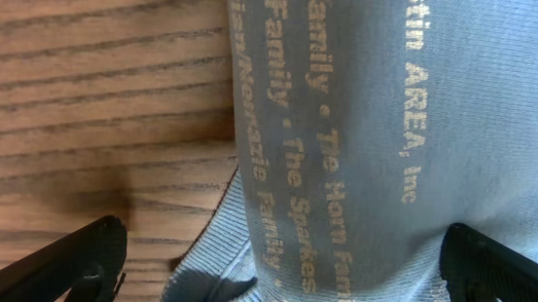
<question>Find the distance between the T-shirt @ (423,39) and the camera.</question>
<answer>About 7.7 cm.</answer>
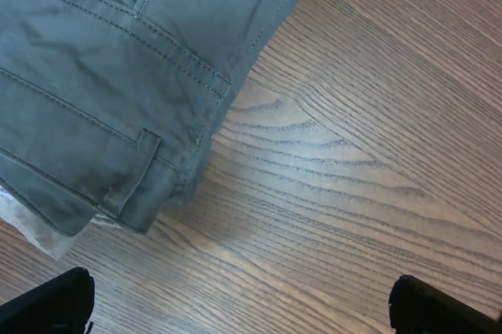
<question>Find the distance between the grey trousers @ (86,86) and the camera.</question>
<answer>About 15.4 cm.</answer>
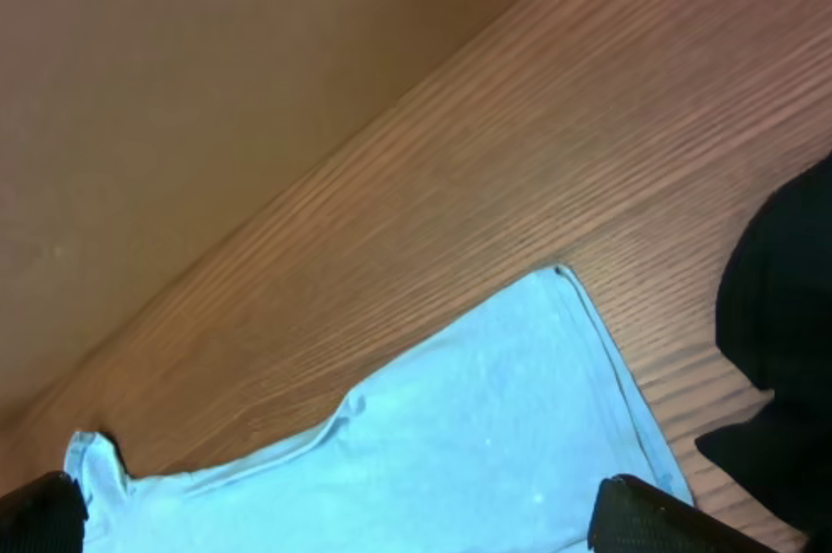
<question>Find the distance between the black garment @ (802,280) and the camera.</question>
<answer>About 26.7 cm.</answer>
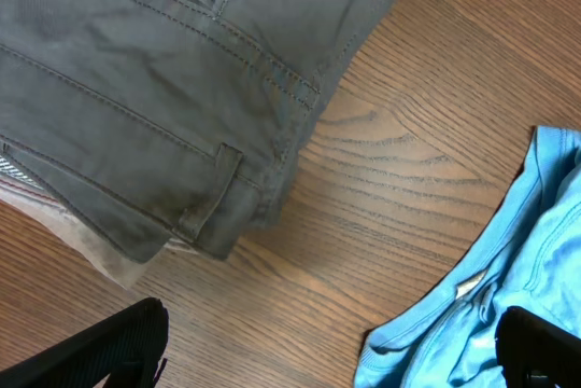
<question>Find the distance between the grey trousers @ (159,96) and the camera.</question>
<answer>About 15.4 cm.</answer>
